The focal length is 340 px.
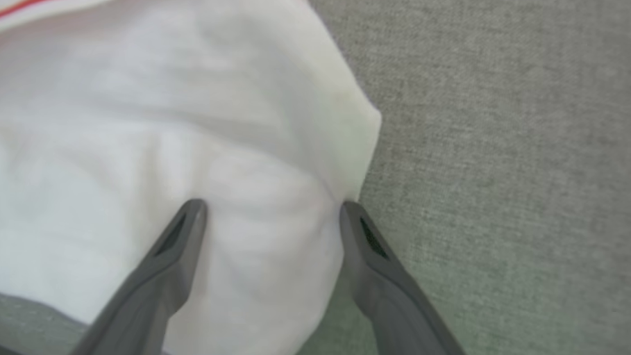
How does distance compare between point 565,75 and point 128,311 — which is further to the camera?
point 565,75

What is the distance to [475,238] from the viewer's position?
0.092 meters

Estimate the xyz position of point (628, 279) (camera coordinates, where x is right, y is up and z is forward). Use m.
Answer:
(0.077, -0.025, 0.091)

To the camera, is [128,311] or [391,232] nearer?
[128,311]

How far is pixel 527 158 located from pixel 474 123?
0.015m

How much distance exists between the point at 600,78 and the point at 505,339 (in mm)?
73

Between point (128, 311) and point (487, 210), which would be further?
point (487, 210)

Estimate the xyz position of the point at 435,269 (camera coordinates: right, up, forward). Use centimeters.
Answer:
(3.0, -2.3, 9.2)

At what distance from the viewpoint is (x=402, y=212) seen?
0.092 meters

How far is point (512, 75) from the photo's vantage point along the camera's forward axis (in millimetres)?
96

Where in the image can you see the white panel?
[110, 155]

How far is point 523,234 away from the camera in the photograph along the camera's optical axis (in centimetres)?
9.2

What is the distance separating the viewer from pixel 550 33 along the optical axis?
98 mm

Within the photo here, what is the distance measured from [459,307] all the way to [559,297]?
2.5cm

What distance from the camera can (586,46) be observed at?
0.319 feet

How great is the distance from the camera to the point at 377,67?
97mm

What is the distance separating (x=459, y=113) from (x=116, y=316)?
0.094 metres

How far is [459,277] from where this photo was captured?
3.59 inches
